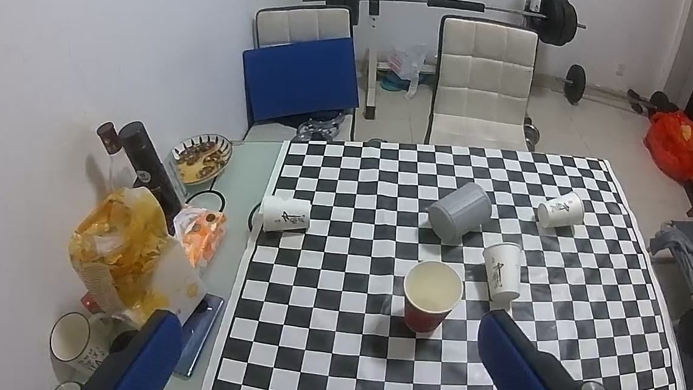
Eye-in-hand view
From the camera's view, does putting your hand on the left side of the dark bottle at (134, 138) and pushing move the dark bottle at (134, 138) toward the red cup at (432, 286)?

yes

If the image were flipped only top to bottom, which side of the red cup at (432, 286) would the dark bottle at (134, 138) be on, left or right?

left

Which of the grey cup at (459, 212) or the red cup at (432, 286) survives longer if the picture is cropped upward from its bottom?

the grey cup

